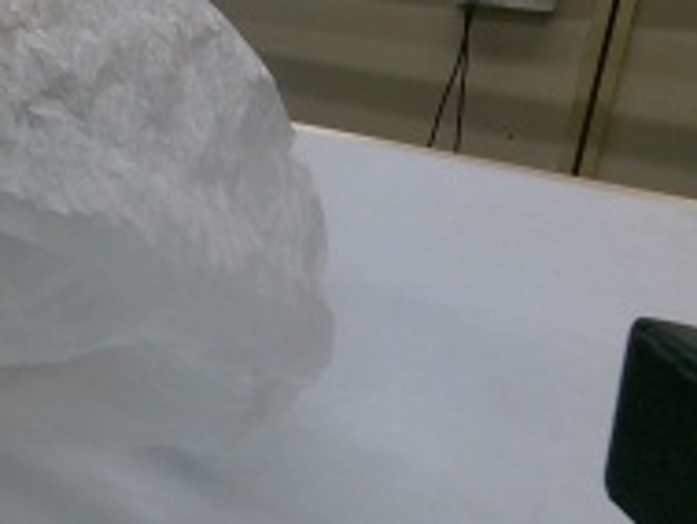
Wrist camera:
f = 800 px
### Who's closer to the camera, the spot at (x=429, y=182) or the spot at (x=296, y=112)?
Between the spot at (x=429, y=182) and the spot at (x=296, y=112), the lens is nearest to the spot at (x=429, y=182).

### Tell me the distance from the viewpoint to the spot at (x=492, y=79). Report lengths in centimeters. Round it.
The depth of the spot at (x=492, y=79) is 164 cm.

### whats closer to the camera the spot at (x=378, y=385) or the spot at (x=532, y=289)
Of the spot at (x=378, y=385) and the spot at (x=532, y=289), the one in front from the camera's view is the spot at (x=378, y=385).

### camera to the spot at (x=658, y=83) distance pls
Report lengths in centimeters. Round it.
The spot at (x=658, y=83) is at a depth of 156 cm.

